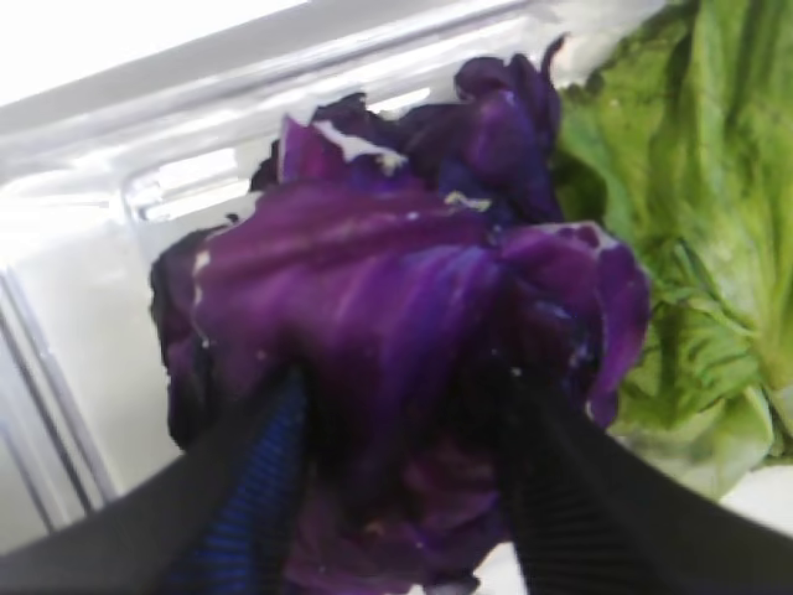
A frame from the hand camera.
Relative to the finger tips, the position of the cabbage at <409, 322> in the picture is higher.
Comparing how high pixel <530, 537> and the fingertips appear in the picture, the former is lower.
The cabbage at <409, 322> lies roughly 2.5 centimetres from the fingertips.
